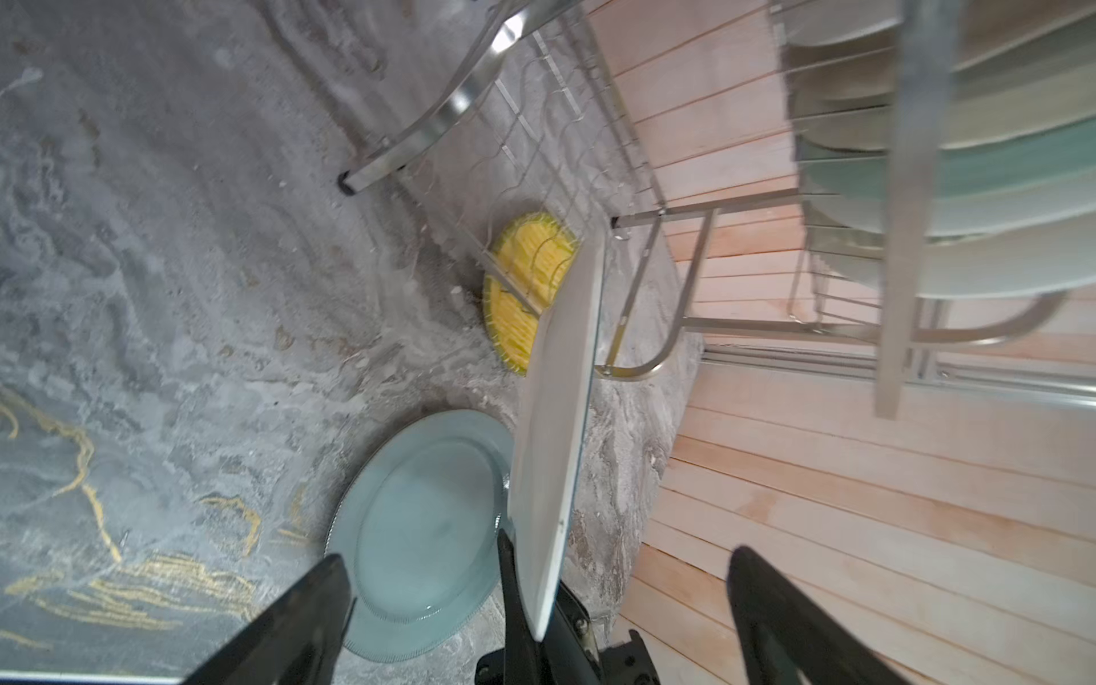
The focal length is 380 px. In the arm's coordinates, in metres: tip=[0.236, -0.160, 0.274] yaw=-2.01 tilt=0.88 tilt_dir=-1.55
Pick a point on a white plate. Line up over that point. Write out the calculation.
White plate: pixel (546, 548)
Going straight down, the gripper lands at: (253, 401)
Error right in the picture ≈ 0.030 m
Error up in the picture ≈ -0.016 m
Picture right, in the arm's axes = (cos(yaw), sin(yaw)) = (cos(-2.01), sin(-2.01)) = (-0.425, -0.905)
Picture up, in the arm's axes = (-sin(yaw), cos(yaw)) = (0.905, -0.425)
Move = error right * picture right + error up * picture up = 0.030 * (-0.425, -0.905) + (-0.016) * (0.905, -0.425) = (-0.027, -0.020) m
Goal = tip + move = (0.236, -0.160) + (-0.027, -0.020) = (0.209, -0.180) m
Length of the move = sqrt((-0.027)^2 + (-0.020)^2) = 0.034 m
Lined up already (within 0.02 m)? 0.034 >= 0.02, so no
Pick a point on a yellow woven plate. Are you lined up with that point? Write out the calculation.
Yellow woven plate: pixel (534, 248)
Going straight down, the gripper lands at: (253, 401)
Error right in the picture ≈ 0.266 m
Error up in the picture ≈ 0.121 m
Picture right, in the arm's axes = (cos(yaw), sin(yaw)) = (cos(-2.01), sin(-2.01)) = (-0.425, -0.905)
Picture up, in the arm's axes = (-sin(yaw), cos(yaw)) = (0.905, -0.425)
Move = error right * picture right + error up * picture up = 0.266 * (-0.425, -0.905) + 0.121 * (0.905, -0.425) = (-0.004, -0.292) m
Goal = tip + move = (0.236, -0.160) + (-0.004, -0.292) = (0.232, -0.452) m
Length of the move = sqrt((-0.004)^2 + (-0.292)^2) = 0.292 m
Lined up (within 0.02 m)? 0.292 >= 0.02, so no
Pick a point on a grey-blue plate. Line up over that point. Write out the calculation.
Grey-blue plate: pixel (420, 512)
Going straight down, the gripper lands at: (253, 401)
Error right in the picture ≈ 0.125 m
Error up in the picture ≈ -0.125 m
Picture right, in the arm's axes = (cos(yaw), sin(yaw)) = (cos(-2.01), sin(-2.01)) = (-0.425, -0.905)
Picture up, in the arm's axes = (-sin(yaw), cos(yaw)) = (0.905, -0.425)
Move = error right * picture right + error up * picture up = 0.125 * (-0.425, -0.905) + (-0.125) * (0.905, -0.425) = (-0.166, -0.060) m
Goal = tip + move = (0.236, -0.160) + (-0.166, -0.060) = (0.070, -0.220) m
Length of the move = sqrt((-0.166)^2 + (-0.060)^2) = 0.177 m
Lined up already (within 0.02 m)? 0.177 >= 0.02, so no
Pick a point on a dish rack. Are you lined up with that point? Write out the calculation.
Dish rack: pixel (527, 129)
Going straight down, the gripper lands at: (253, 401)
Error right in the picture ≈ 0.270 m
Error up in the picture ≈ 0.246 m
Picture right, in the arm's axes = (cos(yaw), sin(yaw)) = (cos(-2.01), sin(-2.01)) = (-0.425, -0.905)
Picture up, in the arm's axes = (-sin(yaw), cos(yaw)) = (0.905, -0.425)
Move = error right * picture right + error up * picture up = 0.270 * (-0.425, -0.905) + 0.246 * (0.905, -0.425) = (0.108, -0.349) m
Goal = tip + move = (0.236, -0.160) + (0.108, -0.349) = (0.344, -0.509) m
Length of the move = sqrt(0.108^2 + (-0.349)^2) = 0.365 m
Lined up (within 0.02 m)? 0.365 >= 0.02, so no
